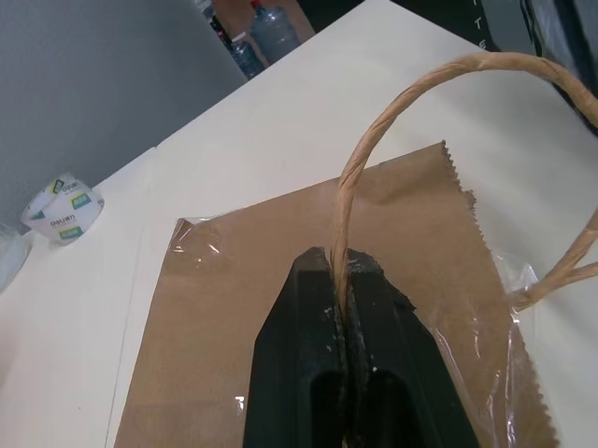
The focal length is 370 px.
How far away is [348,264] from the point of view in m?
0.08

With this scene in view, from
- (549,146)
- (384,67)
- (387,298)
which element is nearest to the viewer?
(387,298)

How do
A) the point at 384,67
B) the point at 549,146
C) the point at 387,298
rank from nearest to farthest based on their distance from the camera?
the point at 387,298
the point at 549,146
the point at 384,67

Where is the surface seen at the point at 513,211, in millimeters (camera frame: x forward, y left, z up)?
(180, -107, 7)

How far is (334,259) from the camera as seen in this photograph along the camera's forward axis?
0.08 metres

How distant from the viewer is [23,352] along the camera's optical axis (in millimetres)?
380

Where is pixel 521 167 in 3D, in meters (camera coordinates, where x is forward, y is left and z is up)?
(0.201, -0.124, 0.032)

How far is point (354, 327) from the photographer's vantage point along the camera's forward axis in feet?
0.21

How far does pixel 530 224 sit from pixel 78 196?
508mm

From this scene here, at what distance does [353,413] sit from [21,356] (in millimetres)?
444

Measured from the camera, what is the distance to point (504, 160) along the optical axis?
0.21 m

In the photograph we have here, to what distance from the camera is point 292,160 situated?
329 millimetres

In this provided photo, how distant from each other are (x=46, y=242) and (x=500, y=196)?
23.38 inches

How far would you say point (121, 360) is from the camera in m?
0.28

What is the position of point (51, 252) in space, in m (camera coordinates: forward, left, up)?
(0.505, 0.341, -0.037)

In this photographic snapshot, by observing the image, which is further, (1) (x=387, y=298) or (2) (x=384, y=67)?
(2) (x=384, y=67)

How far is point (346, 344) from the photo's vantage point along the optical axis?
6.7 cm

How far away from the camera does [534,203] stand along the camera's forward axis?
18.2 centimetres
